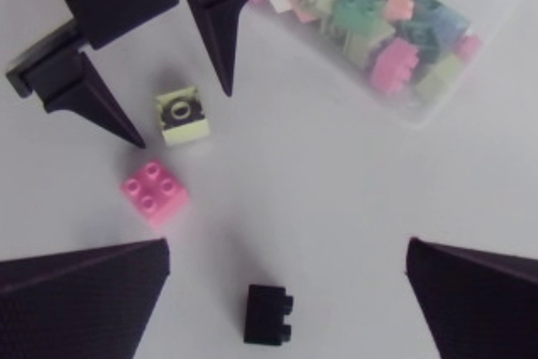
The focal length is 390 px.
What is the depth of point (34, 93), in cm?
27.8
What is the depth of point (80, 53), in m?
0.19
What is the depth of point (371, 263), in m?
0.23
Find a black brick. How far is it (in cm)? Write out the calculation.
Location: (268, 314)
Opposite edges: (246, 314), (287, 317)
Span in the image = √((287 - 246)² + (317 - 314)²) = 41 px
Real span ≈ 2.1 cm
Distance = focal length · real span / span in the image = 390 · 2.1 / 41 = 20.0 cm
